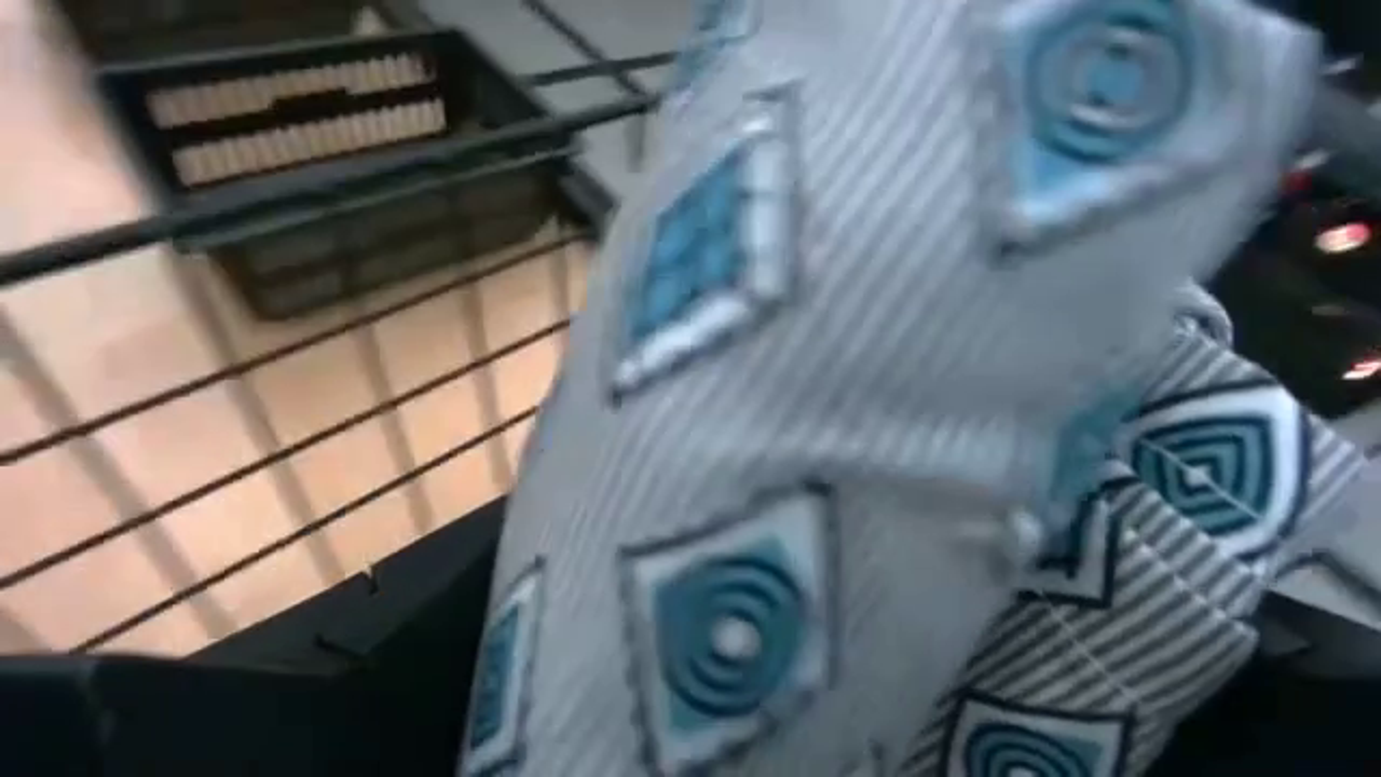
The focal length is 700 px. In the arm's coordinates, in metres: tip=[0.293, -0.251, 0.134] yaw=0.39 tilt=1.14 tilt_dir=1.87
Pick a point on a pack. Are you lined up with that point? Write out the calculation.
Pack: pixel (866, 389)
Where the gripper would land if it went straight down: (634, 773)
Offset right in the picture ≈ -0.009 m, after correcting for the viewing angle (in raw pixels, the point is right of the landing spot)
Offset up in the picture ≈ -0.028 m, after correcting for the viewing angle (in raw pixels, the point is above the landing spot)
Picture right, in the arm's axes = (cos(yaw), sin(yaw)) = (cos(0.39), sin(0.39)) = (0.925, 0.380)
Picture up, in the arm's axes = (-sin(yaw), cos(yaw)) = (-0.380, 0.925)
Move = offset right * picture right + offset up * picture up = -0.009 * (0.925, 0.380) + (-0.028) * (-0.380, 0.925) = (0.002, -0.029) m
Target = tip + move = (0.293, -0.251) + (0.002, -0.029) = (0.295, -0.280) m
Distance to move = sqrt(0.002^2 + (-0.029)^2) = 0.029 m
Lined up (within 0.02 m)? 0.029 >= 0.02, so no
